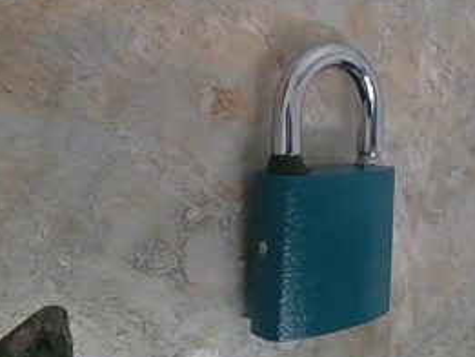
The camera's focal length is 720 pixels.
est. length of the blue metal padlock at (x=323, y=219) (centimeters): 6.2
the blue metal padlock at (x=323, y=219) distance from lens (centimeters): 15.0
